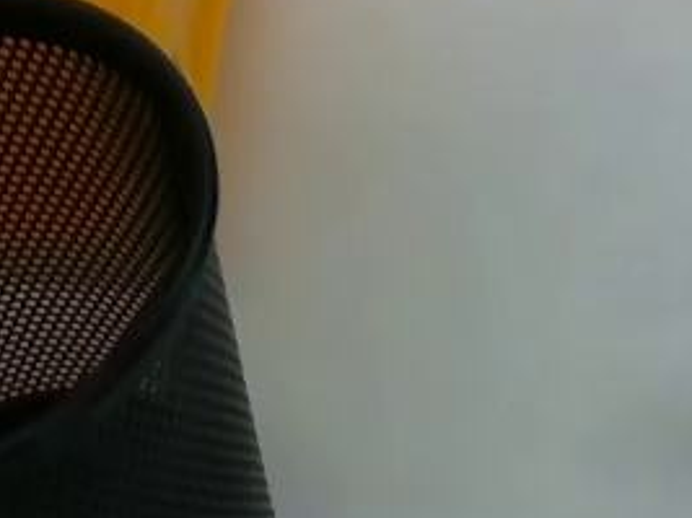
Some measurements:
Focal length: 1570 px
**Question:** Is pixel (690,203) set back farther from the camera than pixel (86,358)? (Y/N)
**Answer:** Y

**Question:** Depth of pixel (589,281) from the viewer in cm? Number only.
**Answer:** 30.5

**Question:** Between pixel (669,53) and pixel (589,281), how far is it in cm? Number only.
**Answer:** 6.3

